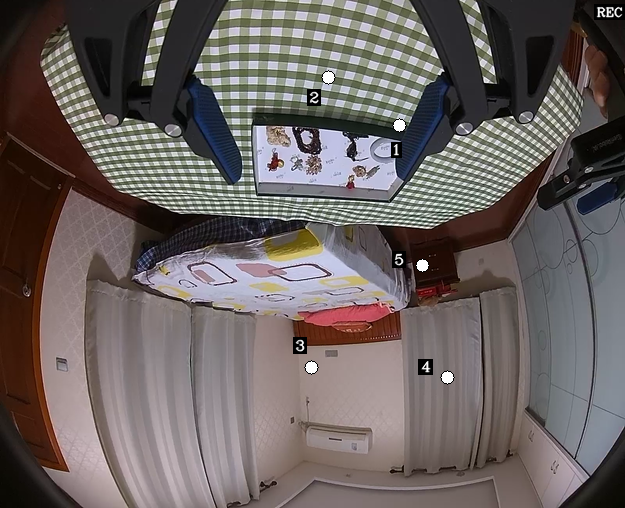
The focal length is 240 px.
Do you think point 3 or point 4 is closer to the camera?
point 4
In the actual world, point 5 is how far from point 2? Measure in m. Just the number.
2.24
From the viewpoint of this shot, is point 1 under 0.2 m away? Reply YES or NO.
NO.
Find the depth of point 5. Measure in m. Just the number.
2.24
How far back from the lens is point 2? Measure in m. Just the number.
0.30
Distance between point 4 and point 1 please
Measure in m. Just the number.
2.57
